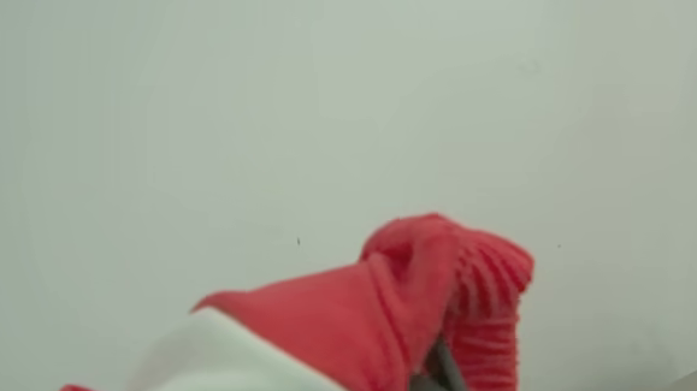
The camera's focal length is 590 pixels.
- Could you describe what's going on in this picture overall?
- A bunched-up piece of cloth with ribbed texture on one side rises from the bottom of the view, with a dark object partly tucked into its folds. Behind it is a plain, pale greenish-grey surface with a couple of tiny dark marks. The picture is a little blurry.
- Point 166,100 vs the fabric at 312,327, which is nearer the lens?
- The fabric at 312,327.
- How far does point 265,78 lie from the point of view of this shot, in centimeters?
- 68.4 centimetres.
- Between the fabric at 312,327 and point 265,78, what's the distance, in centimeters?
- 62.4 centimetres.
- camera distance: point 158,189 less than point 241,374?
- No.
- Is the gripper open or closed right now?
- I can't tell for certain, because only a small dark part of what may be the gripper shows at the bottom edge.
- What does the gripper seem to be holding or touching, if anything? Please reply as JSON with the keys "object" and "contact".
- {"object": "red and white fabric", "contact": "appears to be touching or holding it"}
